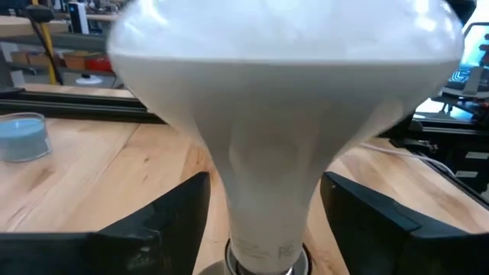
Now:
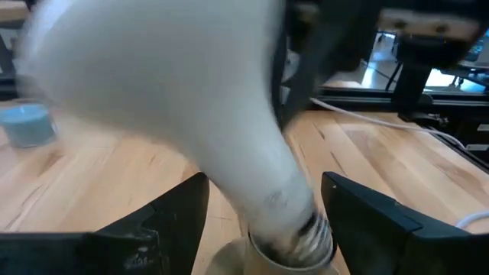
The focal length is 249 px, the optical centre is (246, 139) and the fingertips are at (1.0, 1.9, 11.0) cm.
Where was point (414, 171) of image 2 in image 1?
[405, 197]
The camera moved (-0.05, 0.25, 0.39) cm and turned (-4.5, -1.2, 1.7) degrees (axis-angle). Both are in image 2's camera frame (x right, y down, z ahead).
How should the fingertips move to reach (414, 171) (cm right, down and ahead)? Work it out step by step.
In image 1: (405, 197)
Lens distortion: small
With the camera's turn undone = (405, 197) rotated by (4.5, 1.2, -1.7) degrees = (411, 173)
Parallax in x = 411 − 414 = -3 px, too small to triangulate
Depth ≈ 28.9 cm
Right of the camera ≈ 19.8 cm
Down from the camera ≈ 3.7 cm
Offset = (right, down, depth) − fingertips = (19.8, 3.7, 28.9) − (1.0, 1.9, 11.0) = (18.8, 1.8, 17.9) cm
Would the fingertips close on that exact spot? no
